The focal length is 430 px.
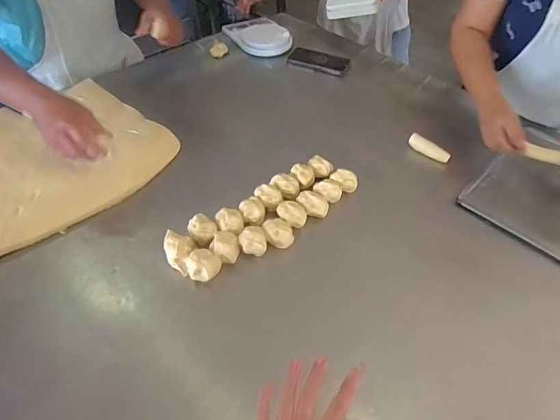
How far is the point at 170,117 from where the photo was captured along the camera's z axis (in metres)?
1.017

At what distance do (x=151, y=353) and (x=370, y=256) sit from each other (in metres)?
0.357

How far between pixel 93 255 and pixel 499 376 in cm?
64.9

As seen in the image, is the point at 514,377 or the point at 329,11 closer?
the point at 514,377

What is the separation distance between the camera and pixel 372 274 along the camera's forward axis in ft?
2.282

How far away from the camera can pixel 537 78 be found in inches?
33.91

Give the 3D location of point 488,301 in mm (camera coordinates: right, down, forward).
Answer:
(326, 142, 651)

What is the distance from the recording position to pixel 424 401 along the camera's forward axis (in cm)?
57.4

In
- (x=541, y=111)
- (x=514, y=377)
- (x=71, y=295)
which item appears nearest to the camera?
(x=514, y=377)

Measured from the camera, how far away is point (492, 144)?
808 mm

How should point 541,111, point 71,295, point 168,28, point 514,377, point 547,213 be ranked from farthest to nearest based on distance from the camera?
point 168,28, point 541,111, point 547,213, point 71,295, point 514,377

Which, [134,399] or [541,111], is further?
[541,111]

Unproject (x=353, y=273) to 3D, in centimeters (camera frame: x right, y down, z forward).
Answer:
(12.2, 10.1, 70.2)

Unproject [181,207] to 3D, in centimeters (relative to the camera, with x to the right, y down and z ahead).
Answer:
(-17.9, -0.8, 83.7)

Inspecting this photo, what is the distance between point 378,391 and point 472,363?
142 mm

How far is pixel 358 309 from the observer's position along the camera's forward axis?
0.657 m

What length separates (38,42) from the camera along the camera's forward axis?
1048 mm

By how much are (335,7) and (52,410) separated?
1.136 meters

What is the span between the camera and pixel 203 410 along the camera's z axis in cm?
60.0

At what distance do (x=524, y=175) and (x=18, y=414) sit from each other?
0.901 meters

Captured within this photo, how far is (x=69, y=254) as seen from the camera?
30.10 inches

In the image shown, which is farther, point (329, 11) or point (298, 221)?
point (329, 11)

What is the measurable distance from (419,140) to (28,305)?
75.2 cm
